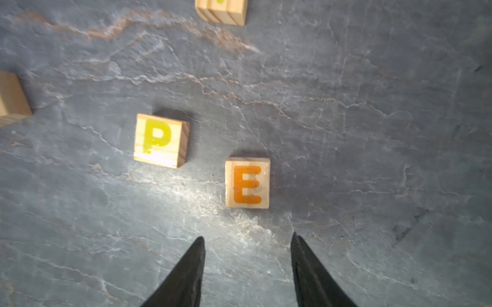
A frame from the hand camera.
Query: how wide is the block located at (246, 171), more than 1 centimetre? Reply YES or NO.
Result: YES
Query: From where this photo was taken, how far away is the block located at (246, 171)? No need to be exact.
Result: 11 centimetres
